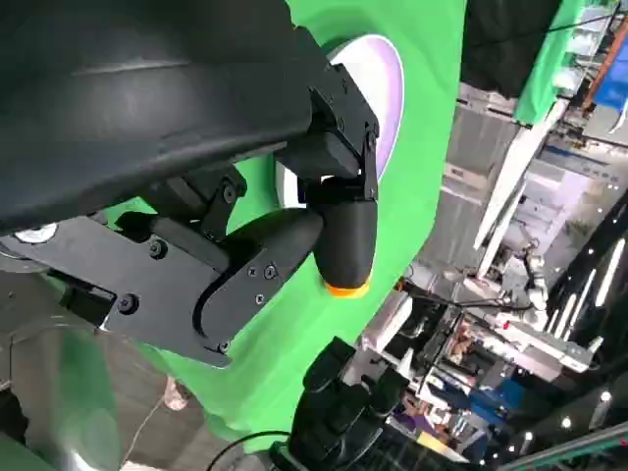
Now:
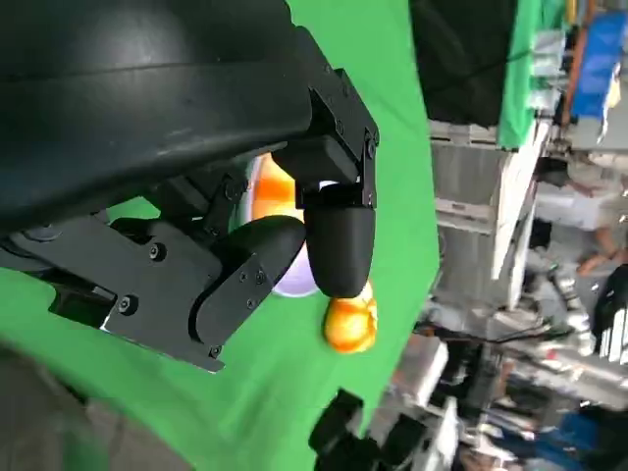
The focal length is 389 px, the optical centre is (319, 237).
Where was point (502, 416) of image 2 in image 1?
[447, 371]
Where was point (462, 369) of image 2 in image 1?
[421, 325]
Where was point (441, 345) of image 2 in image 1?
[408, 301]
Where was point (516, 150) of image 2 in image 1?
[530, 127]
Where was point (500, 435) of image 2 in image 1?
[441, 386]
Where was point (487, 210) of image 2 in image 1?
[484, 182]
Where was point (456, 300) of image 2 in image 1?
[430, 261]
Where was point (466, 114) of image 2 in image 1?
[490, 79]
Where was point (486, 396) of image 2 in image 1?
[437, 352]
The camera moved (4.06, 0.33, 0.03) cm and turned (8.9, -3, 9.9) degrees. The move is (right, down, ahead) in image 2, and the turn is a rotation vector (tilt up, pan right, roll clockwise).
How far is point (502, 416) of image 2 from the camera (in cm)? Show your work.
Same point in image 1: (447, 371)
Lens distortion: small
With the camera's turn undone = (447, 371) rotated by (-8.9, 3, -9.9) degrees = (508, 418)
Parallax in x = 508 - 502 = 6 px, too small to triangulate
Depth by eye ≈ 328.1 cm
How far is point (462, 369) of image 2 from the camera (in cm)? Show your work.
Same point in image 1: (421, 325)
Lens distortion: small
With the camera's turn undone = (421, 325) rotated by (-8.9, 3, -9.9) degrees = (468, 371)
Parallax in x = 468 - 462 = 6 px, too small to triangulate
Depth by eye ≈ 299.3 cm
